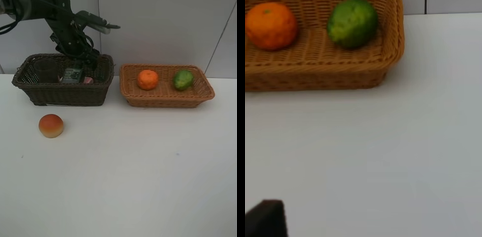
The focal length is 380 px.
Question: Could you tell me how far to the left or right the light tan basket at (300, 68) is from the fingers?
A. left: 13.6 cm
B. right: 13.6 cm
Answer: A. left: 13.6 cm

Question: For this image, determine the depth of the light tan basket at (300, 68).
A. 48.1 cm
B. 84.8 cm
Answer: A. 48.1 cm

